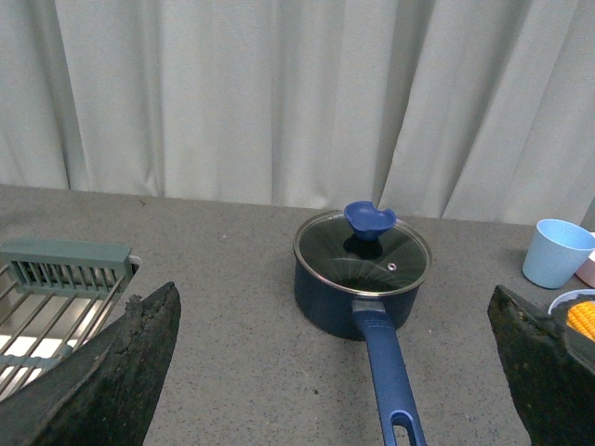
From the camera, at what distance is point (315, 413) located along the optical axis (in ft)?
1.229

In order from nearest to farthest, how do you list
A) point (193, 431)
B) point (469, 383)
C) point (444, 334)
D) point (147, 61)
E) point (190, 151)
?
point (193, 431) < point (469, 383) < point (444, 334) < point (147, 61) < point (190, 151)

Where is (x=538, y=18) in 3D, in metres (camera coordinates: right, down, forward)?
(0.335, -0.293, 0.511)

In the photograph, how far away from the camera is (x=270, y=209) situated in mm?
699

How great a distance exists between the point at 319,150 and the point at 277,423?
440 millimetres

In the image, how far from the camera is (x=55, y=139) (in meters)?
0.675

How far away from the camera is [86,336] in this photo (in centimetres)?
48.9

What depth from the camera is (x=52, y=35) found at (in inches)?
23.11

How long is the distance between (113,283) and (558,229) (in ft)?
2.279

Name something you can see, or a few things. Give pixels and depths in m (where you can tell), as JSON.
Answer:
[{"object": "pot", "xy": [358, 283]}, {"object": "metal dish rack", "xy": [56, 308], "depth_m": 0.562}]

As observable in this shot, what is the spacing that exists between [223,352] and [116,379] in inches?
14.94

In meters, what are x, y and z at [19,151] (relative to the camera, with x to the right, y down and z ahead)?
(-0.516, -0.143, 0.681)

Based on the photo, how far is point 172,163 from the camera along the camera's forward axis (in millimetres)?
681

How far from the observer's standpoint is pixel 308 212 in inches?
27.56

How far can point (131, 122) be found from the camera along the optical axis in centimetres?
64.2

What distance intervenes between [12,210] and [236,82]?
1.524 feet

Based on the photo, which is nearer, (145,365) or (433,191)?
(145,365)

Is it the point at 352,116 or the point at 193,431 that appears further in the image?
the point at 352,116
